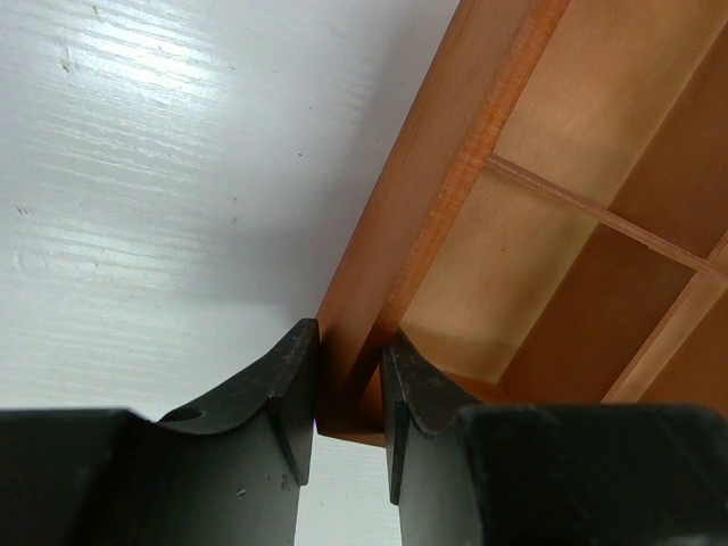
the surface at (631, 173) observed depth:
15.9 centimeters.
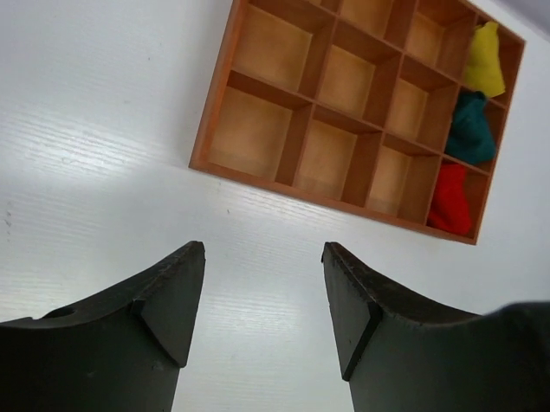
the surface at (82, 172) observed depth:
29.1 centimeters.
